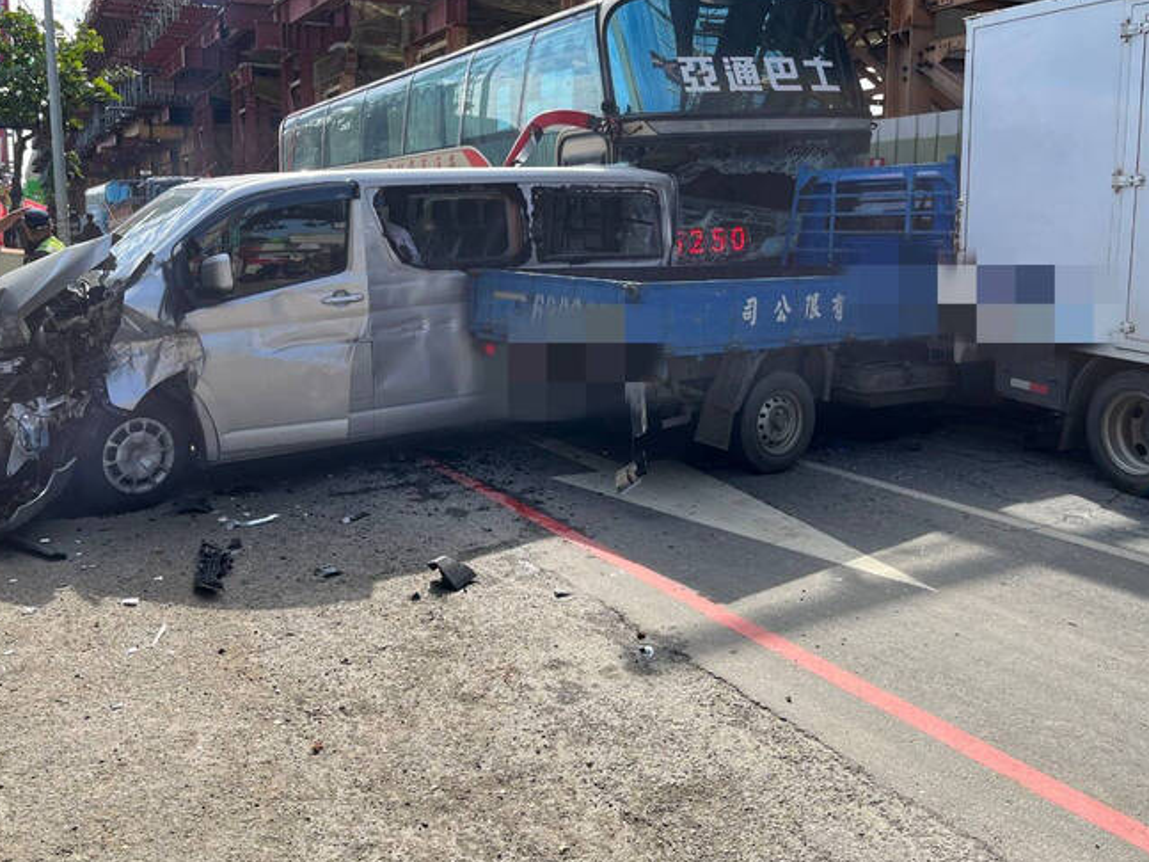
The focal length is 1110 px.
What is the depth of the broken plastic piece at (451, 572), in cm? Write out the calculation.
Edge pixels: (430, 582), (475, 582)
Real span ≈ 21.2 cm
Span in the image = 475 − 430 = 45 px
Depth = focal length × real span / span in the image = 1110 × 21.2 / 45 = 522.9 cm
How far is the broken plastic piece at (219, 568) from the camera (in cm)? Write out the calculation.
Edge pixels: (220, 542), (206, 597)
Real span ≈ 27.1 cm
Span in the image = √((220 − 206)² + (597 − 542)²) = 57 px
Depth = focal length × real span / span in the image = 1110 × 27.1 / 57 = 527.7 cm
